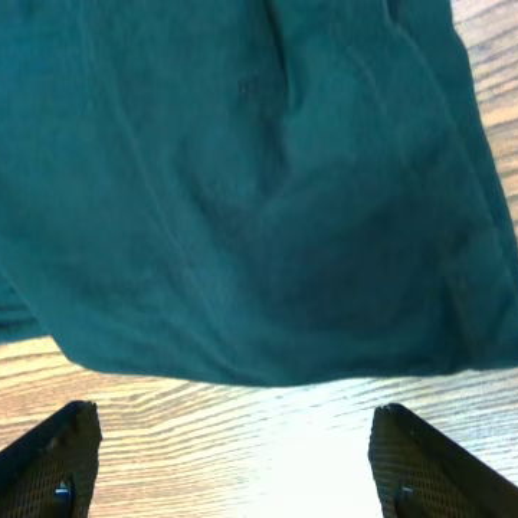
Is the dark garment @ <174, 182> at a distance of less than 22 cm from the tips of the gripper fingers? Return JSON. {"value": true}
